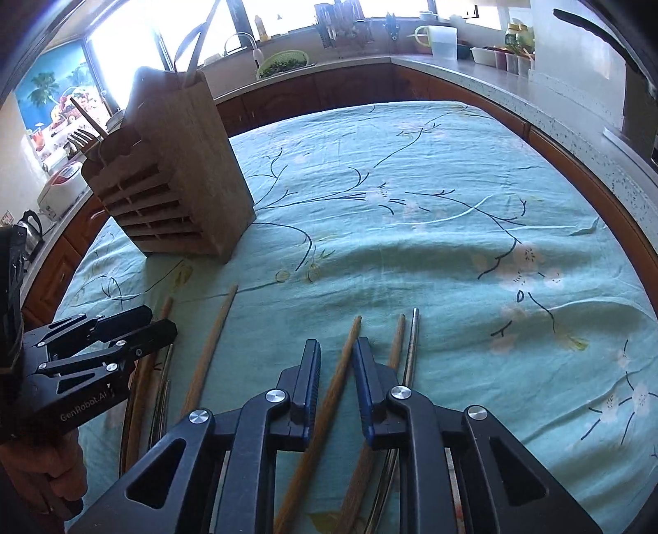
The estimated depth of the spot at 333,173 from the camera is 0.228 meters.
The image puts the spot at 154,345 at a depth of 0.125 meters.
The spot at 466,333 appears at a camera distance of 0.114 meters.
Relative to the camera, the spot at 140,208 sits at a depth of 0.155 meters.
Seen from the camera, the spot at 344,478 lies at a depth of 0.087 meters.
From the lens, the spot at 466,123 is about 0.267 meters away.
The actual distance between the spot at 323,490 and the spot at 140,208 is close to 0.227 meters.
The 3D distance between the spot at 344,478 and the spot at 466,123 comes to 0.400 meters.
